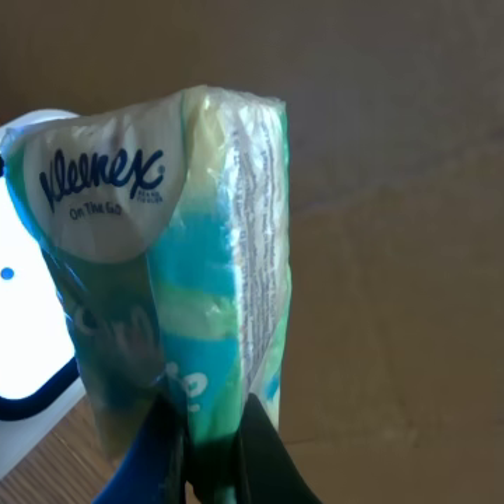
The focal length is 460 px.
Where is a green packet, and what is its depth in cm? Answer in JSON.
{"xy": [149, 182], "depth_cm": 6.6}
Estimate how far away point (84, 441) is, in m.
0.223
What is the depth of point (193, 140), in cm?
6.3
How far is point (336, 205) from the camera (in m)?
0.204
